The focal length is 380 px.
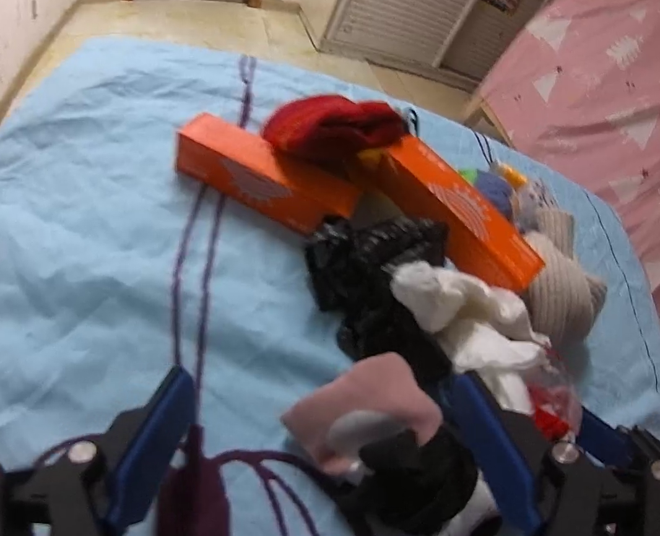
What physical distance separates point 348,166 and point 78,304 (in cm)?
13.5

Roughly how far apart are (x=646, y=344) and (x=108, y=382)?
403 millimetres

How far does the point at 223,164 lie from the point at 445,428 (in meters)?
0.142

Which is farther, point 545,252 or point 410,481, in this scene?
point 545,252

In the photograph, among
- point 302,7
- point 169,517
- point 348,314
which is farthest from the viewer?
point 302,7

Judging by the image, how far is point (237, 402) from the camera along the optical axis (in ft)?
0.421

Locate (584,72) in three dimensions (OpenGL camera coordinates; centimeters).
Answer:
(107.7, 83.9, -119.2)

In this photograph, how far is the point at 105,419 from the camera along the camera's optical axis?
0.350 feet

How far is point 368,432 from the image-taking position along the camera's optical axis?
0.354 ft

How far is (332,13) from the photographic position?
1714 mm

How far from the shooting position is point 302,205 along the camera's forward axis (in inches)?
6.65

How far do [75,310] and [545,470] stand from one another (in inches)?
6.24

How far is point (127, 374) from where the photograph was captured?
118mm

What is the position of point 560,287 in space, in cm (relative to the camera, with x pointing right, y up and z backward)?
(11.2, -0.9, -16.2)

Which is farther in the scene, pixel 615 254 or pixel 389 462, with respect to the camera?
pixel 615 254

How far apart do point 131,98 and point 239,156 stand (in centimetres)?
9.8

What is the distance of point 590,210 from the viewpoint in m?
0.338

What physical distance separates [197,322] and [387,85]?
2092 mm

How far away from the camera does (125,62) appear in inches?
8.07

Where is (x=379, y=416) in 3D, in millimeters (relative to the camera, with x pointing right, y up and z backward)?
(15, -45, -109)

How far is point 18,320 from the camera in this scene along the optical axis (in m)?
0.110

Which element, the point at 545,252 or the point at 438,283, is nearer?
the point at 438,283

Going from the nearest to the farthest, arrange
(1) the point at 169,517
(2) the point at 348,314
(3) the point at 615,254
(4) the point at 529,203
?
(1) the point at 169,517
(2) the point at 348,314
(4) the point at 529,203
(3) the point at 615,254
